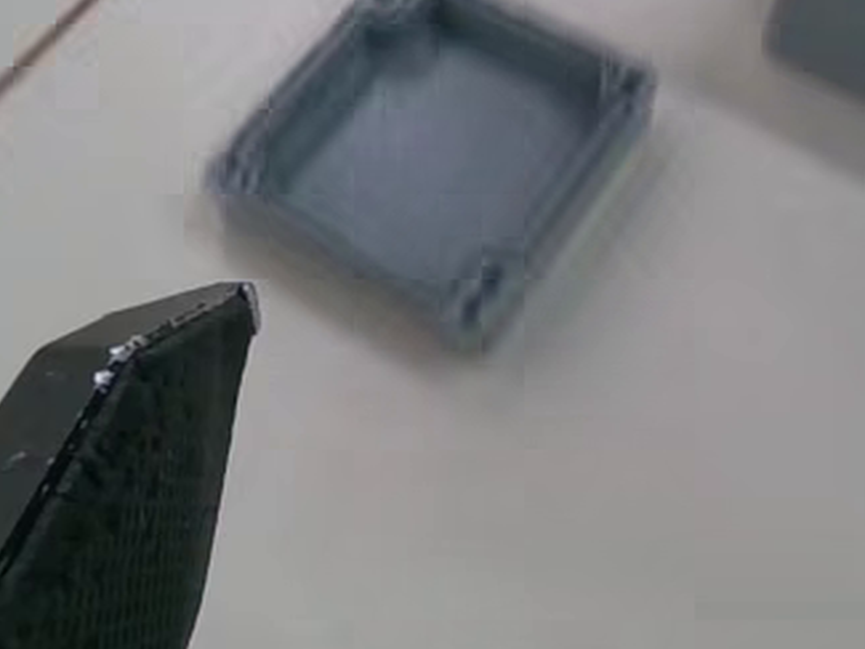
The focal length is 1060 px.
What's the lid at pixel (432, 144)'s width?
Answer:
7.2 cm
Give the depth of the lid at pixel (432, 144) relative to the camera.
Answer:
23.5 cm
